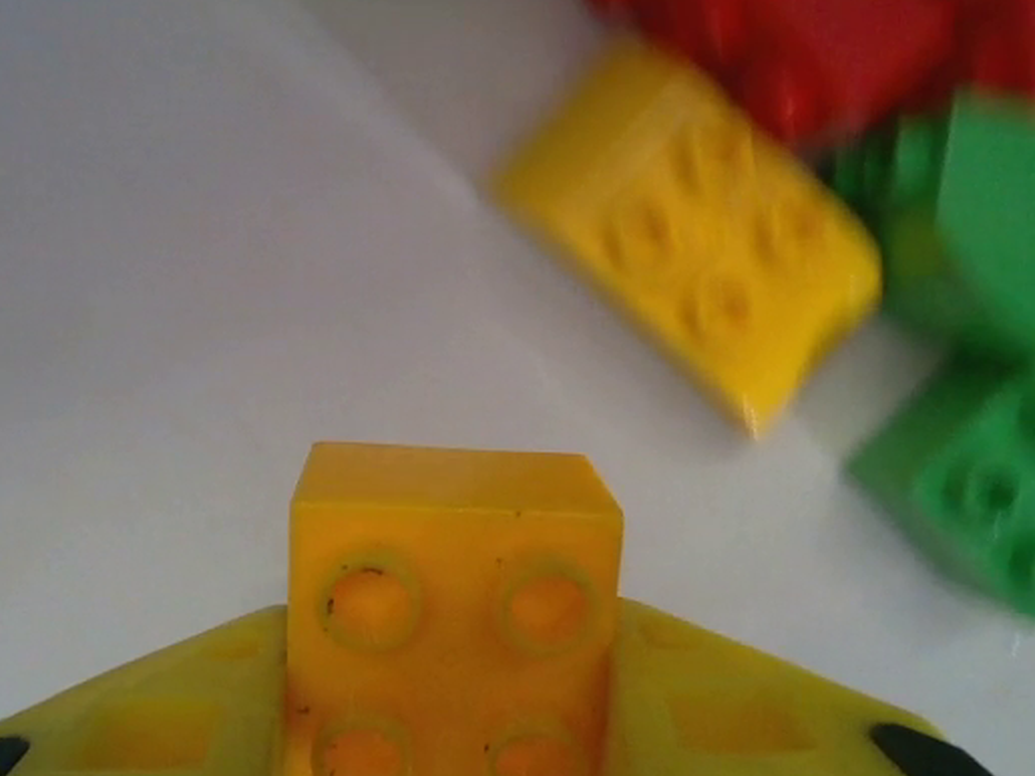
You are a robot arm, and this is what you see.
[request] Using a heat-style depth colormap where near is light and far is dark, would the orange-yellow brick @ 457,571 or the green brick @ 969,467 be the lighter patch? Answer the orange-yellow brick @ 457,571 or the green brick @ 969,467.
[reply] the orange-yellow brick
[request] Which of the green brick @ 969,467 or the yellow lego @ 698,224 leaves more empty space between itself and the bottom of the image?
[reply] the yellow lego
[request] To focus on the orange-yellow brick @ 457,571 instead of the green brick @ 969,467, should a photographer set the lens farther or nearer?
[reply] nearer
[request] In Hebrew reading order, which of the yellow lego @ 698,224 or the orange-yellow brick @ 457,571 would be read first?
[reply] the yellow lego
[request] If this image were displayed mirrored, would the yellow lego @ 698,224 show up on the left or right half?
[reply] left
